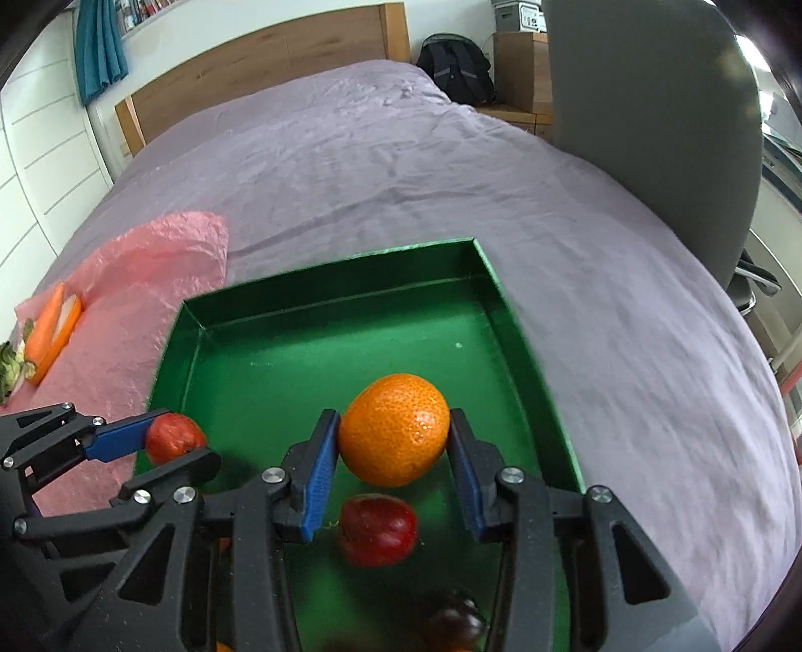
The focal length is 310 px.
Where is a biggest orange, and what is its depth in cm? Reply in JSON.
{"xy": [394, 429], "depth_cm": 9.8}
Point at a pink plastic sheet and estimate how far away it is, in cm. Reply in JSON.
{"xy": [132, 286], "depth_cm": 26.4}
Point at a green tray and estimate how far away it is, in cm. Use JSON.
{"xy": [257, 356], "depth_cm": 19.1}
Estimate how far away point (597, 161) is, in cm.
31.7
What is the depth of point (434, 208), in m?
0.271
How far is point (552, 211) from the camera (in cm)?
24.7
